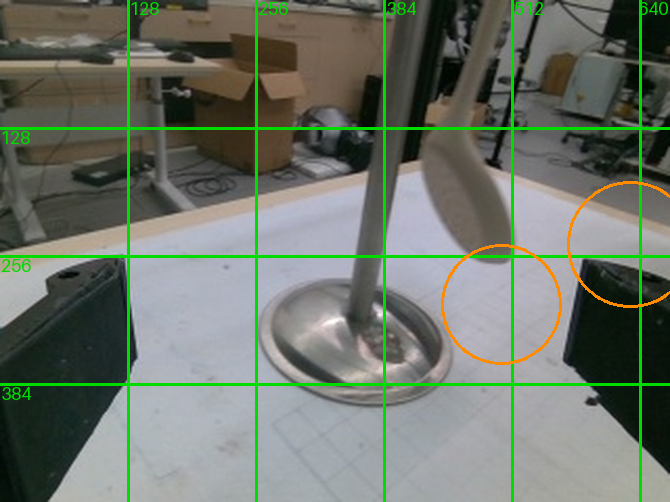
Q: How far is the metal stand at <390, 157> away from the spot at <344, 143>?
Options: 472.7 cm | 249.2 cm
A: 249.2 cm
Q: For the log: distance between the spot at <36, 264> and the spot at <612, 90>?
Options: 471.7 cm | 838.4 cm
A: 471.7 cm
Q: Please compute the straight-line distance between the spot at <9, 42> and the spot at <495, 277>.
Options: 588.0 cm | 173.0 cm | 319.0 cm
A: 173.0 cm
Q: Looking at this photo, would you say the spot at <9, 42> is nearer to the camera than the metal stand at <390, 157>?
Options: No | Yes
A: No
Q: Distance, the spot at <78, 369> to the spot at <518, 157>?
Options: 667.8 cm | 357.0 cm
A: 357.0 cm
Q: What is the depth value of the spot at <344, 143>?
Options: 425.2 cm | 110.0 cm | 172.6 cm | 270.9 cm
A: 270.9 cm
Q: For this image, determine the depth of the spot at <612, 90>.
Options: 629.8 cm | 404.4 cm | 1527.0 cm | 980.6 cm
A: 404.4 cm
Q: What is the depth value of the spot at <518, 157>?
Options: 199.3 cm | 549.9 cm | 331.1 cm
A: 331.1 cm
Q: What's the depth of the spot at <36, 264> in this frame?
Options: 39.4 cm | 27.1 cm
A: 39.4 cm
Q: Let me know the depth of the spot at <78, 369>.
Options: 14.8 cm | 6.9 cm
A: 6.9 cm
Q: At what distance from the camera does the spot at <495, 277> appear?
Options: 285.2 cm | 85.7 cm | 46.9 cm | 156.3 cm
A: 46.9 cm
